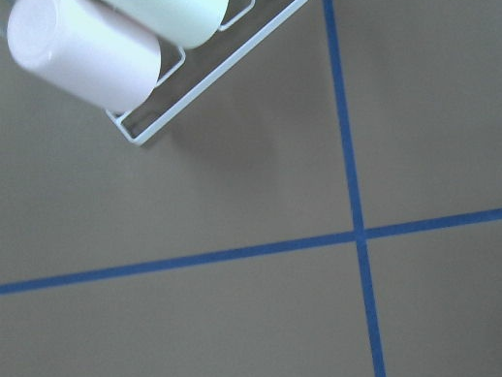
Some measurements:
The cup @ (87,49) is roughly sixty-seven millimetres across.
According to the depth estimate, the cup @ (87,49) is three hundred seventeen millimetres from the camera.
